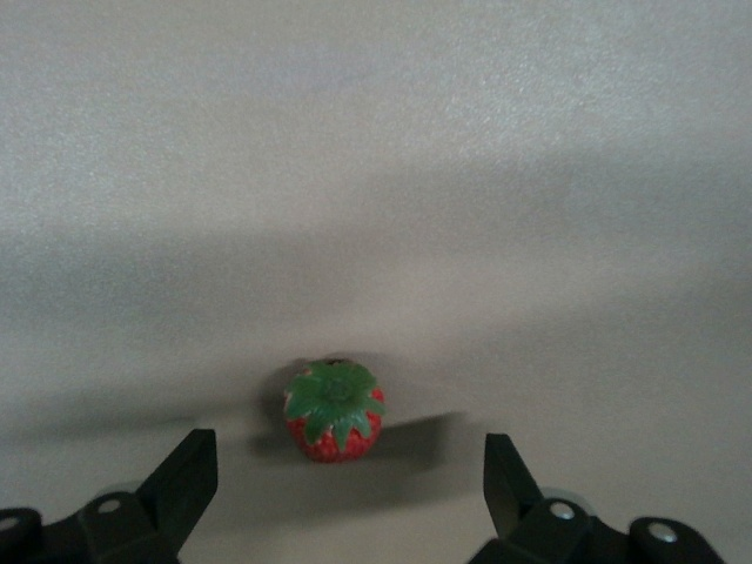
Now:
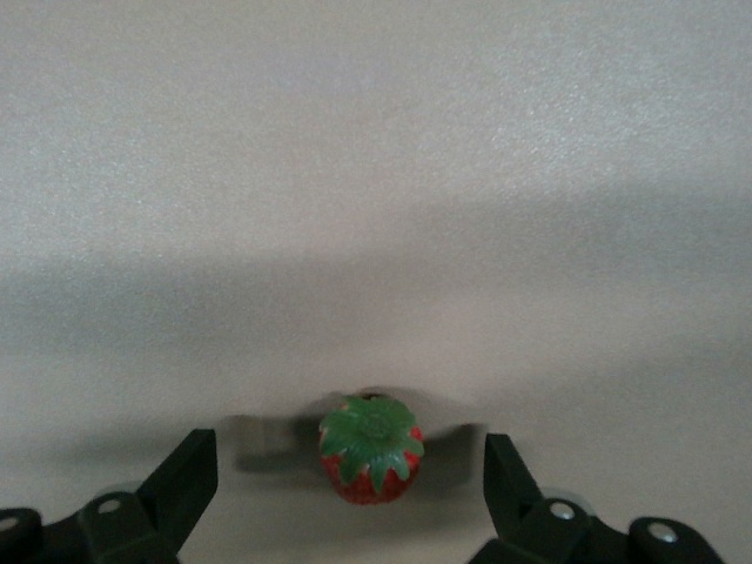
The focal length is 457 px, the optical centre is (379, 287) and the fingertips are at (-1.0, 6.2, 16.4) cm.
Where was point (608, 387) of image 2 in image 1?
[557, 345]
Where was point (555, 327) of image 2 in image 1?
[507, 290]
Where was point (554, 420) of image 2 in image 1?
[507, 378]
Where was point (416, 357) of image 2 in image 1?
[377, 323]
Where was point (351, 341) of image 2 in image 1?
[313, 309]
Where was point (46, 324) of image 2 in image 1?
[0, 301]
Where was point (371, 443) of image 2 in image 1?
[334, 405]
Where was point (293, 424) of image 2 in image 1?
[258, 391]
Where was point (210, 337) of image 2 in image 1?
[172, 310]
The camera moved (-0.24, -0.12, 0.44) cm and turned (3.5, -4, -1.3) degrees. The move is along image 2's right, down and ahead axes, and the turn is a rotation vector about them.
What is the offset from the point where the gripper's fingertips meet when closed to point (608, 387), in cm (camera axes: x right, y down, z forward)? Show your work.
Match in image 1: (557, 345)
Lens distortion: small
Without the rotation = (557, 345) rotated by (-3.5, 4, 1.3) degrees = (595, 380)
Disparity in x = 595 - 608 = -13 px
Pixels from centre = 595 - 379 = 216 px
Depth = (focal length × move right - pixels from centre × move ahead) / disparity = (457 × (-0.24) - 216 × 0.44) / (-13) = (-109.68 - 95.04) / (-13) = -204.72 / (-13) = 15.7 cm
Right of the camera = (x - centre x) × depth / focal length = (608 - 379) × 15.7 / 457 = 7.9 cm
Down from the camera = (y - centre y) × depth / focal length = (387 - 287) × 15.7 / 457 = 3.4 cm
Offset = (right, down, depth) - fingertips = (7.9, 3.4, 15.7) - (-1.0, 6.2, 16.4) = (8.9, -2.8, -0.7) cm
If I closed now, would that point be between the fingertips? no
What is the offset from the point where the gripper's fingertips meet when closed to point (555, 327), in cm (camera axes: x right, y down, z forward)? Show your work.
Match in image 1: (507, 290)
Lens distortion: small
Without the rotation = (507, 290) rotated by (-3.5, 4, 1.3) degrees = (542, 322)
Disparity in x = 542 - 555 = -13 px
Pixels from centre = 542 - 379 = 163 px
Depth = (focal length × move right - pixels from centre × move ahead) / disparity = (457 × (-0.24) - 163 × 0.44) / (-13) = (-109.68 - 71.72) / (-13) = -181.4 / (-13) = 14.0 cm
Right of the camera = (x - centre x) × depth / focal length = (555 - 379) × 14.0 / 457 = 5.4 cm
Down from the camera = (y - centre y) × depth / focal length = (327 - 287) × 14.0 / 457 = 1.2 cm
Offset = (right, down, depth) - fingertips = (5.4, 1.2, 14.0) - (-1.0, 6.2, 16.4) = (6.4, -5.0, -2.4) cm
If I closed now, would that point be between the fingertips? no
